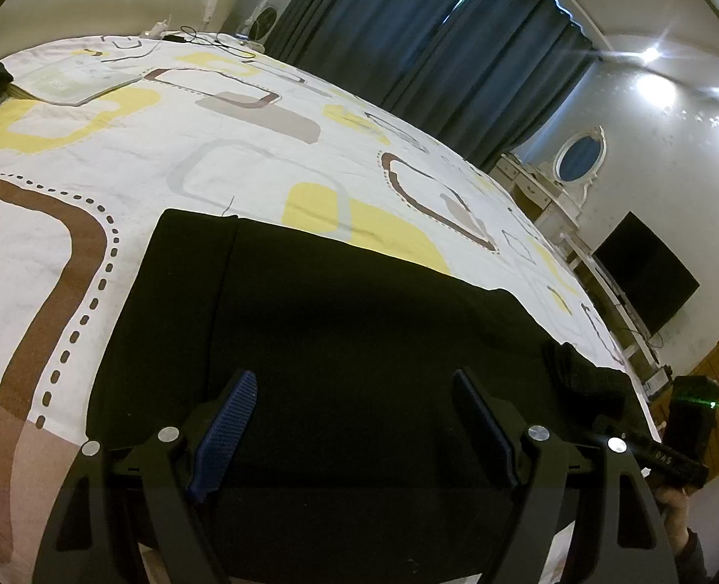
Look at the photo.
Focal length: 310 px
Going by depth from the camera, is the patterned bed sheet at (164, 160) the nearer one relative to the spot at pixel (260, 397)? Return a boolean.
False
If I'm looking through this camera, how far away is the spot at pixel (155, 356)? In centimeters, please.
Approximately 9.5 centimeters.
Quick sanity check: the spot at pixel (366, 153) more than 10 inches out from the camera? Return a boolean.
True
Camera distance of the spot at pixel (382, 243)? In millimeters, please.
Its depth is about 288 millimeters.
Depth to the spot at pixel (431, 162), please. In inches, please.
32.3 inches or so.
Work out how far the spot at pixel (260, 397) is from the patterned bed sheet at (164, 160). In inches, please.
They're about 8.6 inches apart.
